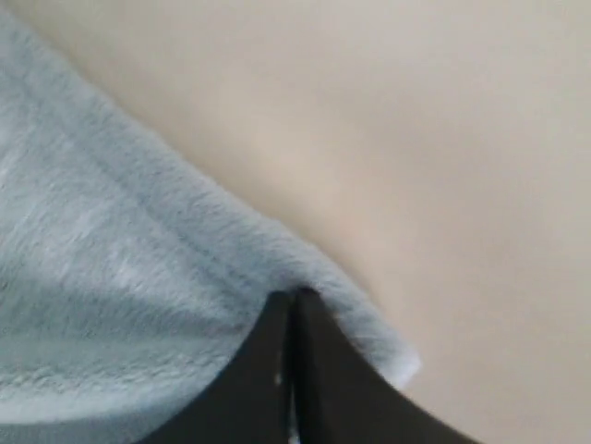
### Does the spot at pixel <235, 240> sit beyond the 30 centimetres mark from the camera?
No.

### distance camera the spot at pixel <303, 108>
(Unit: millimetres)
Maybe 132 millimetres.

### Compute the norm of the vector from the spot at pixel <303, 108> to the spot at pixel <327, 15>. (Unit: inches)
About 1 inch.

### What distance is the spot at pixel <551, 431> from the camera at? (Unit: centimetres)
Maybe 11 centimetres.

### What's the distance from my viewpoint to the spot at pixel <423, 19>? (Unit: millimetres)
Around 119 millimetres.

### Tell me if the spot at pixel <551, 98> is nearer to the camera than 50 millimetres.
No.

